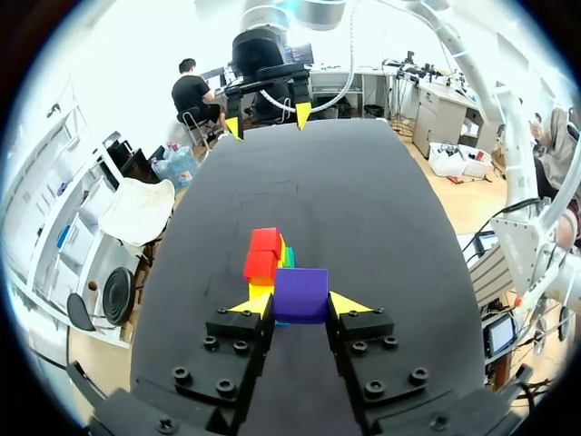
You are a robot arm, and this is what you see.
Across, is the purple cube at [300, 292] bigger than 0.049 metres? No
